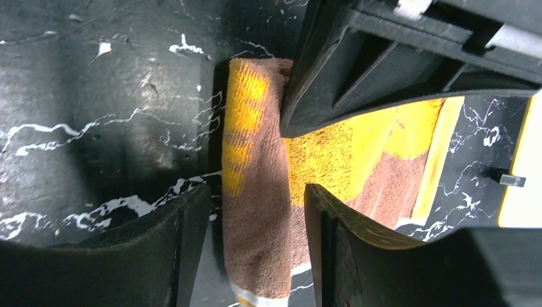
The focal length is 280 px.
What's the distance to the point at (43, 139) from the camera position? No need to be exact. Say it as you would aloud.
Eleven centimetres
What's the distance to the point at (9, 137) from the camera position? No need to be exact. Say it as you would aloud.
Ten centimetres
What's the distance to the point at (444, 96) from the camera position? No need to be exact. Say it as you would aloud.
Twelve centimetres
